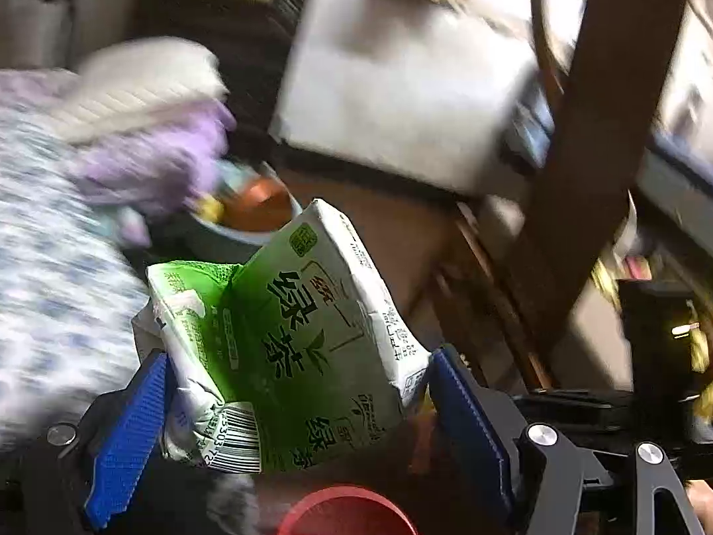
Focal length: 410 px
### Across, is the green packet bigger than 4.7 inches? Return a boolean.
False

